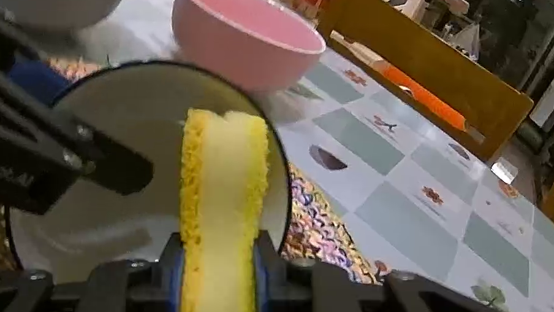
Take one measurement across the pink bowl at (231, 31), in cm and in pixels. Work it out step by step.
True span ≈ 13.9 cm
Edges: (175, 1), (308, 70)
Span in the image = √((308 - 175)² + (70 - 1)²) = 150 px
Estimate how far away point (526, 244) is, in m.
0.467
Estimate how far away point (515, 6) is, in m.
4.248
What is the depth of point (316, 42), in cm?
45.7
